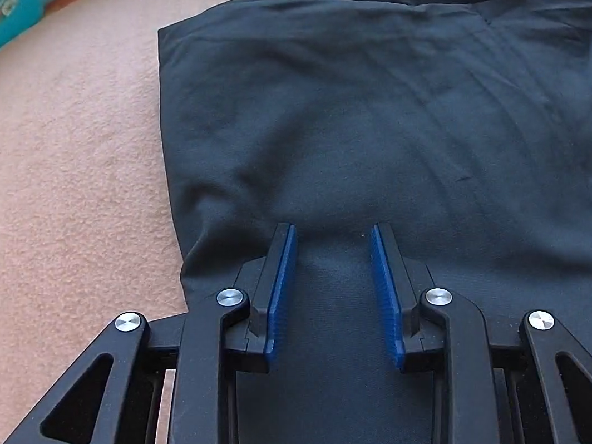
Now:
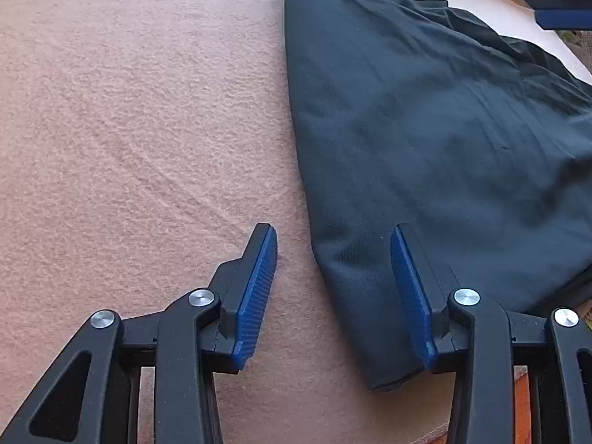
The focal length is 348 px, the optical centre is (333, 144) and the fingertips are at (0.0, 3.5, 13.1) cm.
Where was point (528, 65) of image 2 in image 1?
[506, 1]
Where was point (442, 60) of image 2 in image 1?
[384, 48]
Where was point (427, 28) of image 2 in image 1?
[368, 12]
